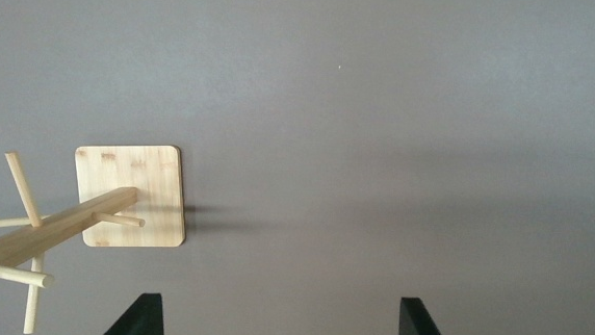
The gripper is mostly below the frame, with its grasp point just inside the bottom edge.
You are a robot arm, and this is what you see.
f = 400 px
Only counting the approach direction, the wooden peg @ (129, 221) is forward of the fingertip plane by 30.6 centimetres.
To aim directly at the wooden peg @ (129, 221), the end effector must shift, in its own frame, down.
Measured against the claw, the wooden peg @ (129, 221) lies left.
